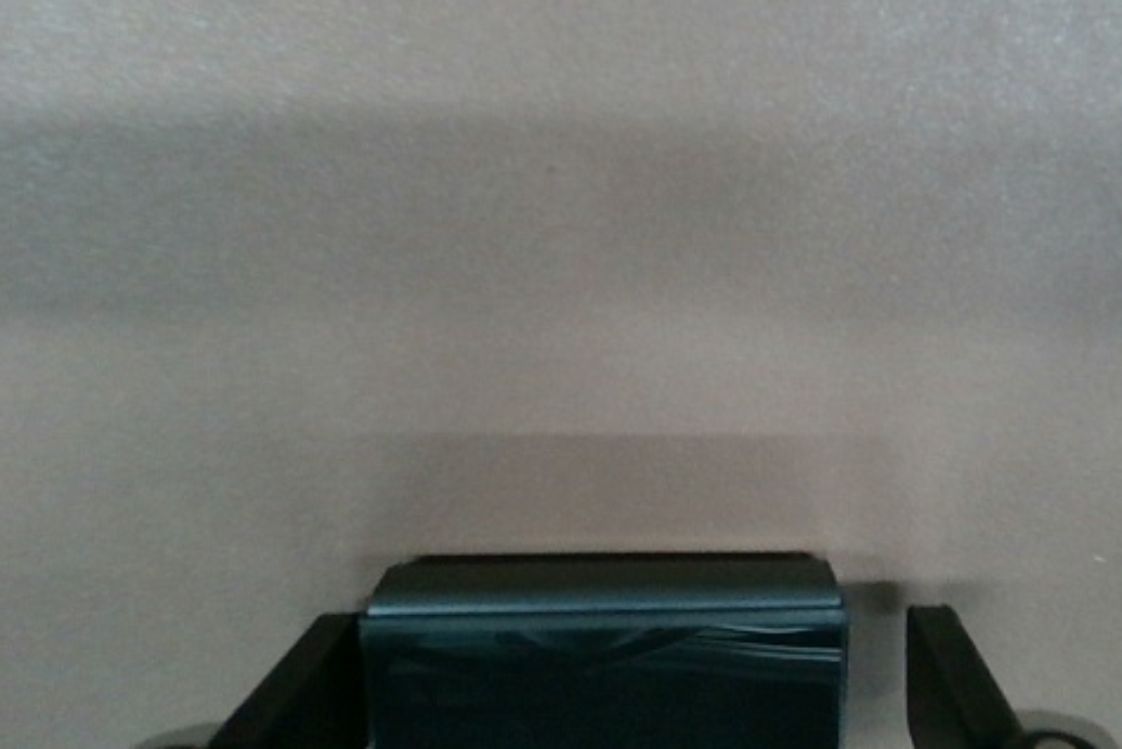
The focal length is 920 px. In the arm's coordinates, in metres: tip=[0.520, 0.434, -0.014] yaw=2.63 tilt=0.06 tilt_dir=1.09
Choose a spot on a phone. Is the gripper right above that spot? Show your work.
Phone: pixel (605, 719)
Where the gripper would land: (640, 627)
Gap right in the image: about -0.003 m
Gap up in the image: about 0.005 m, ignoring height (the point only appears below the landing spot because of the viewpoint)
Image right, in the arm's axes = (cos(yaw), sin(yaw)) = (cos(2.63), sin(2.63)) = (-0.872, 0.490)
Image up, in the arm's axes = (-sin(yaw), cos(yaw)) = (-0.490, -0.872)
Move = gap right * image right + gap up * image up = -0.003 * (-0.872, 0.490) + 0.005 * (-0.490, -0.872) = (0.000, -0.006) m
Target = tip + move = (0.520, 0.434) + (0.000, -0.006) = (0.520, 0.428) m
Length of the move = sqrt(0.000^2 + (-0.006)^2) = 0.006 m
Lined up (within 0.02 m)? 0.006 < 0.02, so yes
